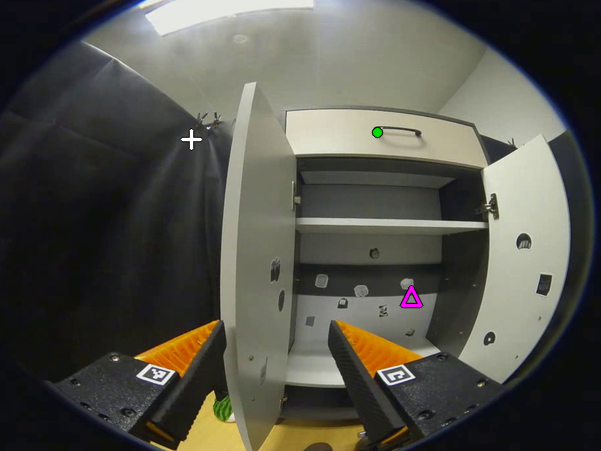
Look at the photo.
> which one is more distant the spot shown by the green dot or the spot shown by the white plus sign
That's the spot shown by the white plus sign.
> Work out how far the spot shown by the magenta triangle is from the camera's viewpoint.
Somewhere near 59.6 centimetres.
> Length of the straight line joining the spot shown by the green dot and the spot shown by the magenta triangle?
The distance is about 56.8 centimetres.
